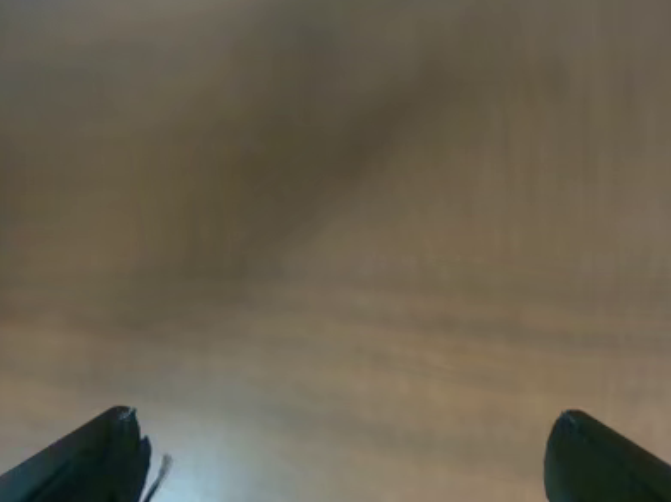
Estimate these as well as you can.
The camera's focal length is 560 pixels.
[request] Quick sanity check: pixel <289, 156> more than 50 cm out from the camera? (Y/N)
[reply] N
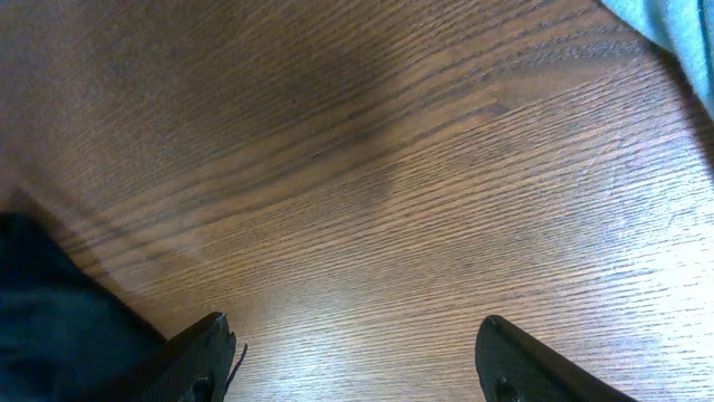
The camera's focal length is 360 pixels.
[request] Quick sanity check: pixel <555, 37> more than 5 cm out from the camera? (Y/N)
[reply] Y
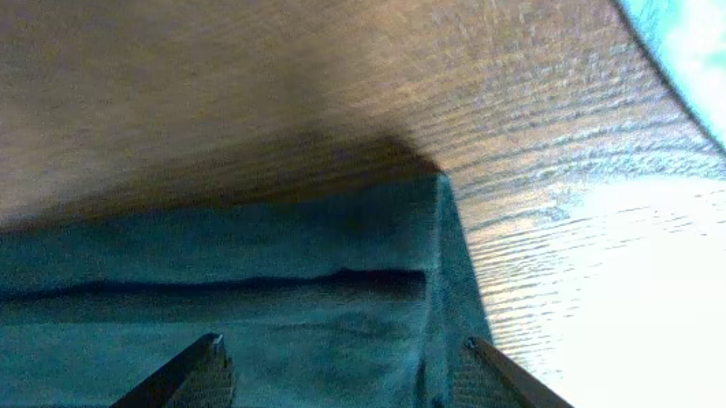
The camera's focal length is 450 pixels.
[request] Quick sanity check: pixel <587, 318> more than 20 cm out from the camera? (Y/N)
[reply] N
